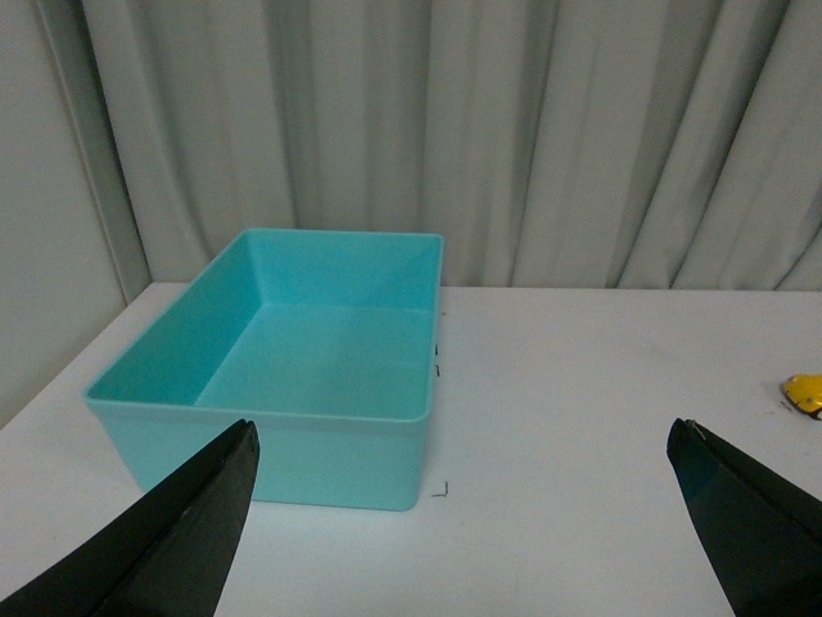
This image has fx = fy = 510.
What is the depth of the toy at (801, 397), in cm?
51.0
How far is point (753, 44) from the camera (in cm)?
53.1
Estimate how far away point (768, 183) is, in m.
0.59
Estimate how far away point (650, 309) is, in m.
0.69
